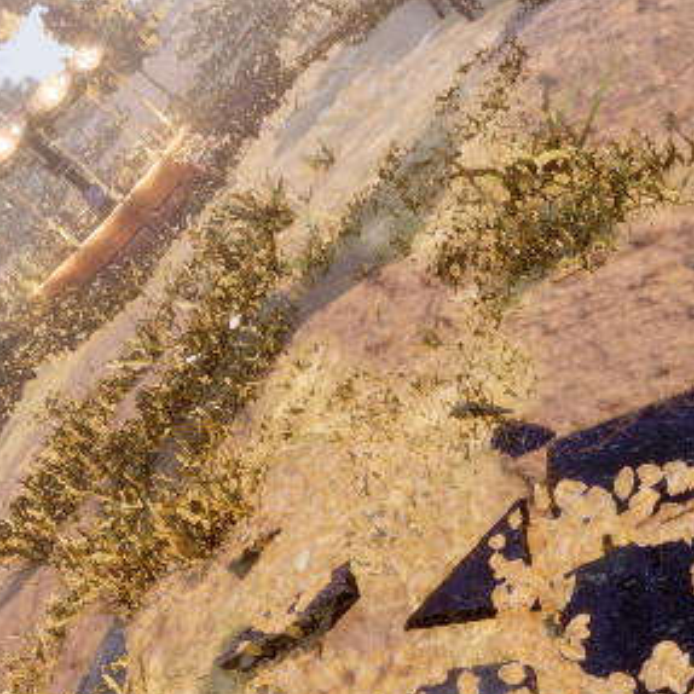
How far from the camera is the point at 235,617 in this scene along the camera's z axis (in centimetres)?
586

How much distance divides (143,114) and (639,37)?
43335mm

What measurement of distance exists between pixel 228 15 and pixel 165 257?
28.2 m

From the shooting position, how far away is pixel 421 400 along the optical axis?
6.02 m

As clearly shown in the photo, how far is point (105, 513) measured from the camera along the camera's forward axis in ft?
31.4

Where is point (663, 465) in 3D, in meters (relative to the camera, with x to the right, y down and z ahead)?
(1.72, 0.64, 4.15)

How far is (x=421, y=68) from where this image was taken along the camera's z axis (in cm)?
1384

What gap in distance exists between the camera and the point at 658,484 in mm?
4118

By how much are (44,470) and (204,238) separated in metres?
5.83

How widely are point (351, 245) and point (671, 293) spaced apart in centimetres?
512

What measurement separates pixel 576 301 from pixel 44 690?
624 cm

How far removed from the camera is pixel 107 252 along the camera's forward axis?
24473 millimetres

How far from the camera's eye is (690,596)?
3.46 m

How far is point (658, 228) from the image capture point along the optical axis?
5685mm

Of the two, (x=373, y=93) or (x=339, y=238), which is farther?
(x=373, y=93)

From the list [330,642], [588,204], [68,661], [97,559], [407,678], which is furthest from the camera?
[97,559]

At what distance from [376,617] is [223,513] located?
220 centimetres

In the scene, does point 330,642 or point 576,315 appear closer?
point 330,642

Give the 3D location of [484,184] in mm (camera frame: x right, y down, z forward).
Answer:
(1489, -1744, 8260)

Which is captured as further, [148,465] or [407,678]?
[148,465]

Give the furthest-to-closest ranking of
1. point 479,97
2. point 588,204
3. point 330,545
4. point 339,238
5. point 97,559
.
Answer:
point 339,238, point 479,97, point 97,559, point 588,204, point 330,545

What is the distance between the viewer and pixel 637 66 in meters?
7.31

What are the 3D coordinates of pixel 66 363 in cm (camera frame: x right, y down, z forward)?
(-706, 42, 1974)
